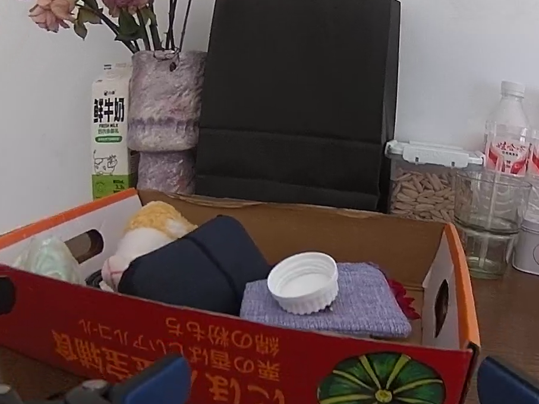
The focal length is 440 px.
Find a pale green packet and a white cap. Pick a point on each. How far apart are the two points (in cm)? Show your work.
Pale green packet: pixel (43, 258), depth ≈ 24.7 cm
White cap: pixel (303, 282), depth ≈ 26.0 cm
Offset in the image plane ≈ 17.6 cm
Depth offset = 26.0 - 24.7 = 1.3 cm
Straight-line distance = sqrt(offset in the image plane^2 + depth offset^2) = sqrt(17.6^2 + 1.3^2) = 17.6 cm
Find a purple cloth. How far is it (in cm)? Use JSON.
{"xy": [334, 306], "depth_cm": 26.0}
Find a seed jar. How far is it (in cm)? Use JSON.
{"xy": [424, 180], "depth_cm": 51.8}
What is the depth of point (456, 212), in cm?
50.2
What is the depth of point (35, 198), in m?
0.833
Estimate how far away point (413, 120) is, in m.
0.603
